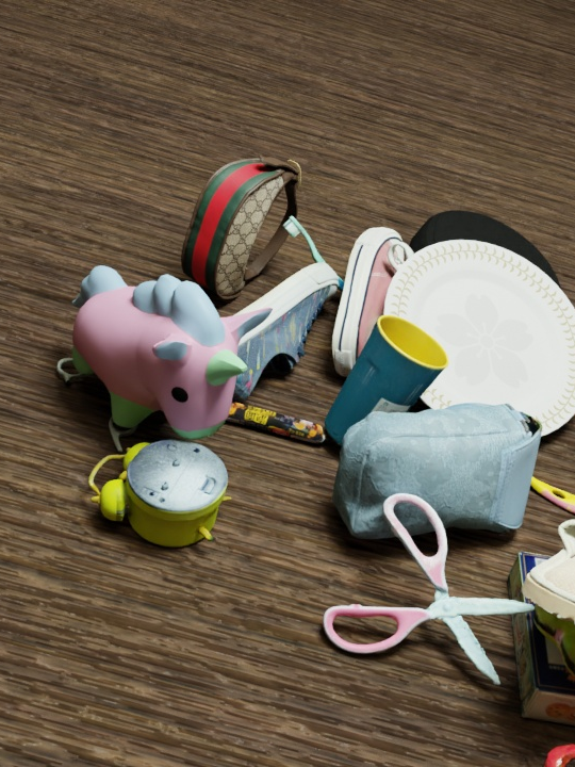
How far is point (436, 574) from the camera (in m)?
0.782
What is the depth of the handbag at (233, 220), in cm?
107.0
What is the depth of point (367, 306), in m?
1.044
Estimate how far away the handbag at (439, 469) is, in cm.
88.7
